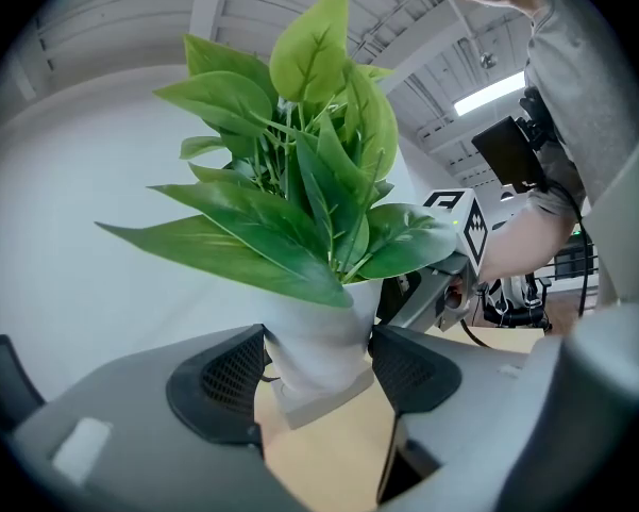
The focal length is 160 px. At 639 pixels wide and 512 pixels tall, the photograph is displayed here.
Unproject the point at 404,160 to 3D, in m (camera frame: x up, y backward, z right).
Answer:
(1.262, -1.793, 1.131)

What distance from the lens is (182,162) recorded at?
1.900 feet

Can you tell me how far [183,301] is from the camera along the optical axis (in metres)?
0.553

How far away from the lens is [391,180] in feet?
3.520

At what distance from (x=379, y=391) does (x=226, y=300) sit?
67.2 cm

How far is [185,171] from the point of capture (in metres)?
0.589

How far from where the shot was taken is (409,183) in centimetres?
122.4

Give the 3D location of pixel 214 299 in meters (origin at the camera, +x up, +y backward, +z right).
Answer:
(-0.196, -0.623, -0.465)

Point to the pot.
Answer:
[319,349]

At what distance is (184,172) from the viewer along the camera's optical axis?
1.926 feet

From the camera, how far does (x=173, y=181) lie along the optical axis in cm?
56.0

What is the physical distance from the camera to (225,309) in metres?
0.643

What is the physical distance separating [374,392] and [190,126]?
4.632ft
